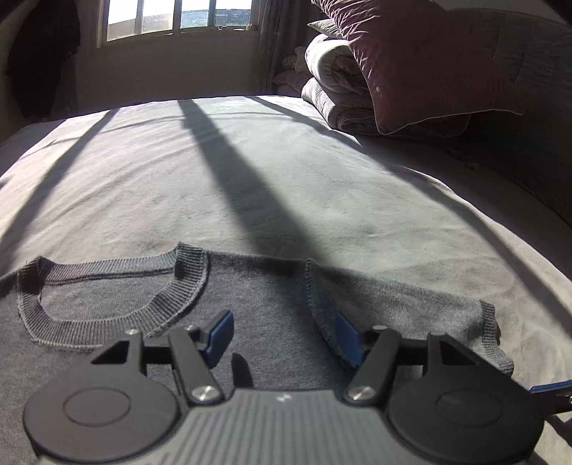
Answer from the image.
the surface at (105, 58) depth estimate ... 132.1 cm
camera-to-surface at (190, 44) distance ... 150.4 cm
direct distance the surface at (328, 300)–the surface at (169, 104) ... 103.7 cm
